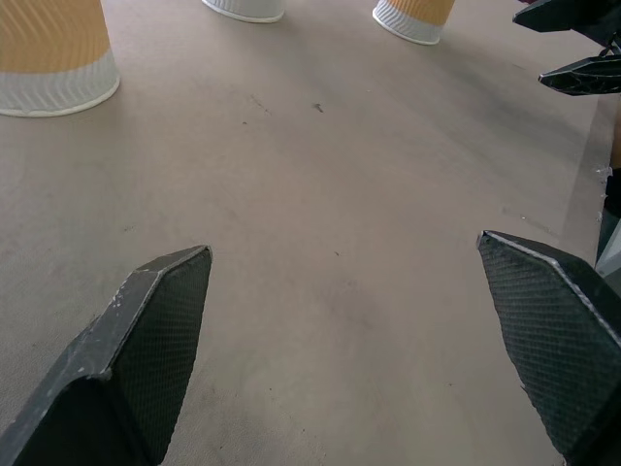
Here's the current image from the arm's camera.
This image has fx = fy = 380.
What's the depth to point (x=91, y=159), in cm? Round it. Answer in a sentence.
It's about 15 centimetres away.

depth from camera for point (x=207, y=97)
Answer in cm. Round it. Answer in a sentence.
Its depth is about 20 centimetres.

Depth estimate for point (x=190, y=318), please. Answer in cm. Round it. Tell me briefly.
9 centimetres from the camera.

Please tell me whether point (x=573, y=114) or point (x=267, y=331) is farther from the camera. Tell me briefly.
Point (x=573, y=114).

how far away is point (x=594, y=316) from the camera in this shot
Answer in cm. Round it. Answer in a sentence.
The camera is 6 centimetres from point (x=594, y=316).

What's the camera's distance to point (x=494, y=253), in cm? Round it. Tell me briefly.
Roughly 9 centimetres.

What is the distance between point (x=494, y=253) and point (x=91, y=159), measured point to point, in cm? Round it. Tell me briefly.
Straight line: 15 centimetres.

